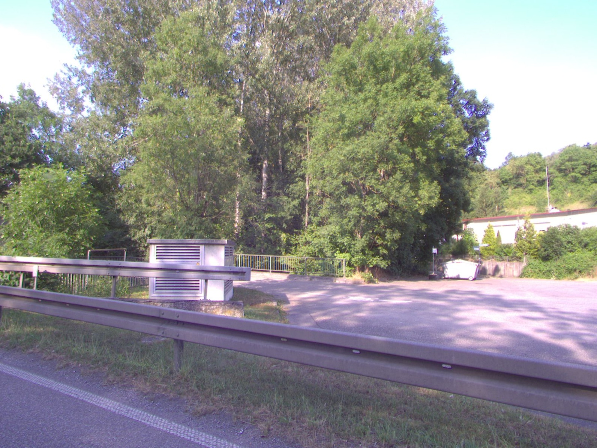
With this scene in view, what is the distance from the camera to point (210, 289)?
31.5ft

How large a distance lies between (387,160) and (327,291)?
7.39 meters

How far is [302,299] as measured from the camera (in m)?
13.8

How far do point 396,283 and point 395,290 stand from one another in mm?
4556

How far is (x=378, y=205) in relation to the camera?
19.4 m

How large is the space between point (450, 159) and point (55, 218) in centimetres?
2277

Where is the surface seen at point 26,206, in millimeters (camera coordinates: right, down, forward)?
(-10614, -666, 13785)

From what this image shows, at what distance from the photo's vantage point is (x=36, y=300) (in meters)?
5.08

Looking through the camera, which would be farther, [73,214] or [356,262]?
[356,262]

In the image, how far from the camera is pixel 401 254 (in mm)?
24219

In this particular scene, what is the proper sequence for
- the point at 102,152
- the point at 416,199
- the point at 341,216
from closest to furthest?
the point at 416,199 < the point at 341,216 < the point at 102,152

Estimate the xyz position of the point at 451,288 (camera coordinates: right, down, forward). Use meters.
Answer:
(7.87, 3.22, 19.46)

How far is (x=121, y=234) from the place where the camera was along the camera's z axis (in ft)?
93.3

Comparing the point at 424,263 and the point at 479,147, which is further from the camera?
the point at 424,263

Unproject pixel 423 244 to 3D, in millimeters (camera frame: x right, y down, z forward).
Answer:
(8866, 1380, 26819)

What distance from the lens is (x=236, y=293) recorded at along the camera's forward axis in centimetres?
1221

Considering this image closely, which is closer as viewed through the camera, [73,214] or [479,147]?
[73,214]

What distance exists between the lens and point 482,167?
27.6 metres

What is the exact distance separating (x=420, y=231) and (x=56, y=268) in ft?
77.6

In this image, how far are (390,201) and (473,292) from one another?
5875 mm

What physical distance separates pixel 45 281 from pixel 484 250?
157 feet

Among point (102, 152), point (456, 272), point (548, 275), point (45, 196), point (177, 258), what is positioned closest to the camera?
point (177, 258)

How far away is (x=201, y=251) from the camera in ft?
32.1
